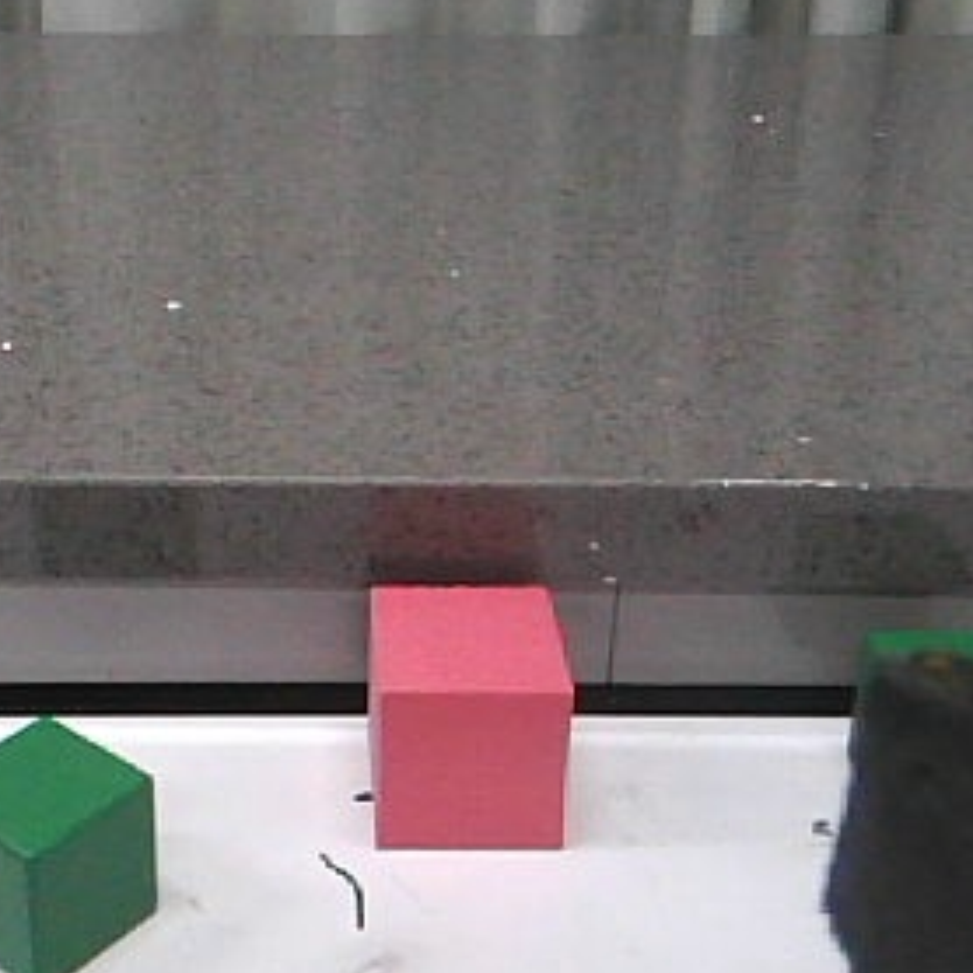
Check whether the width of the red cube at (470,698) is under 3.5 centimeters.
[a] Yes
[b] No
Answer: b
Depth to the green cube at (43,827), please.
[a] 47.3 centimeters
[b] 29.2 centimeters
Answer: a
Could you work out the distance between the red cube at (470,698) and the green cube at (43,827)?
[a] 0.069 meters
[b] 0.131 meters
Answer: b
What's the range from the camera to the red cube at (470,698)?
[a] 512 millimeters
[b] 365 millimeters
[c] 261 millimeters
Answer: a
